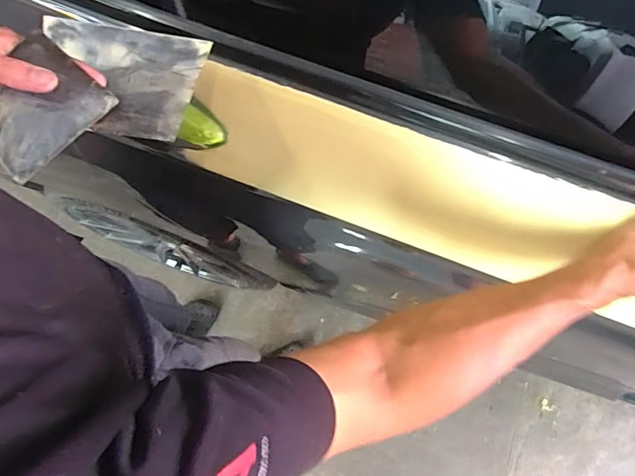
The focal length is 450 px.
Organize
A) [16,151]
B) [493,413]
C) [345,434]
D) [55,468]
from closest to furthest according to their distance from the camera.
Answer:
[55,468] < [345,434] < [16,151] < [493,413]

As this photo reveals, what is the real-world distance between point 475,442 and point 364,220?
37.57 inches

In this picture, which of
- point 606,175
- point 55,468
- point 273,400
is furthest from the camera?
point 606,175

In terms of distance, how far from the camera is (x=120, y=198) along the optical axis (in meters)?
0.96

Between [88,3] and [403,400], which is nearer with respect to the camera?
[403,400]

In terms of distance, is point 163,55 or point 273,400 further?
point 163,55

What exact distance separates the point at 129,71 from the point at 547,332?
0.43 m

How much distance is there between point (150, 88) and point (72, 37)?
0.270 ft

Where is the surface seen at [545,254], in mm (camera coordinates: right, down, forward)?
(240, 17, 454)

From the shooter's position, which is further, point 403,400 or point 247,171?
point 247,171

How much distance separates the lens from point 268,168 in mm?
527

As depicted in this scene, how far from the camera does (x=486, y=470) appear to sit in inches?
46.69

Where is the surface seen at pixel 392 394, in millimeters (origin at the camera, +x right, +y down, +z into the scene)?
(55, 112, 328)

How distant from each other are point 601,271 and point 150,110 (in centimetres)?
42.3

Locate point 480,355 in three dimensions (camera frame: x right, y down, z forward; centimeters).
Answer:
(12.8, 9.1, 34.6)

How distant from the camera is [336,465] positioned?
1258 mm

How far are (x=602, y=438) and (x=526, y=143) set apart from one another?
1.17 metres

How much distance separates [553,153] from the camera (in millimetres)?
388

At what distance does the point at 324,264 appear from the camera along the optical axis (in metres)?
0.85

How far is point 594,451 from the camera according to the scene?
1185 mm

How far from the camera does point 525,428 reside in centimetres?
119.7

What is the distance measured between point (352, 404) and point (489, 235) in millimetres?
256

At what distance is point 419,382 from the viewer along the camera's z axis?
0.33 metres
